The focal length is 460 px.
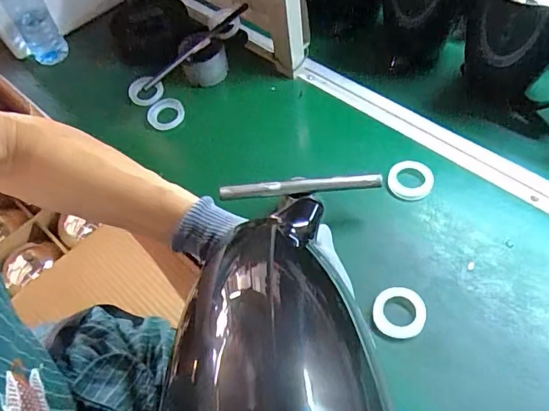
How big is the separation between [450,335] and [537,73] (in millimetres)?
388

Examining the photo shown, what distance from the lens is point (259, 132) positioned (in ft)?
2.438

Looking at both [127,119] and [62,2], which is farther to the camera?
[62,2]

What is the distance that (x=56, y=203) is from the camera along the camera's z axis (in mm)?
400

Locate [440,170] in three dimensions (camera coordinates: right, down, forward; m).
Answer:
(0.225, -0.047, 0.627)

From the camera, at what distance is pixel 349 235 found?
0.604 m

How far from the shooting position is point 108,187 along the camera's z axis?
1.273 ft

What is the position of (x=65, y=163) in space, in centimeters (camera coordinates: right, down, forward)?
(-17.5, -3.5, 38.5)

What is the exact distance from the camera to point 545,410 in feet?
1.537

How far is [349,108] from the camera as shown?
0.725 meters

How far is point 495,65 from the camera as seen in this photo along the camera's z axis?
672 mm

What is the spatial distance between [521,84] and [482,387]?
0.434 metres

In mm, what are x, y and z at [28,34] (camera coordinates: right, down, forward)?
(-453, -316, 848)

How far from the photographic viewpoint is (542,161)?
0.654 metres

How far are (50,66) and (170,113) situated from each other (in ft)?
1.042

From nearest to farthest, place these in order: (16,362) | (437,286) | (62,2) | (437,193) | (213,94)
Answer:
1. (16,362)
2. (437,286)
3. (437,193)
4. (213,94)
5. (62,2)

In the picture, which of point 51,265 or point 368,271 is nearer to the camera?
point 368,271

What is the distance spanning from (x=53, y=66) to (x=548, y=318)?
0.914m

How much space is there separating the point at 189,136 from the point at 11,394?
52.5 centimetres

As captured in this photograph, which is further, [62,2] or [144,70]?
[62,2]

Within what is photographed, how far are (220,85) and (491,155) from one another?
0.435 metres

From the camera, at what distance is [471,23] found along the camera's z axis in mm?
632

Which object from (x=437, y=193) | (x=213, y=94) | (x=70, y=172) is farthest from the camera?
(x=213, y=94)
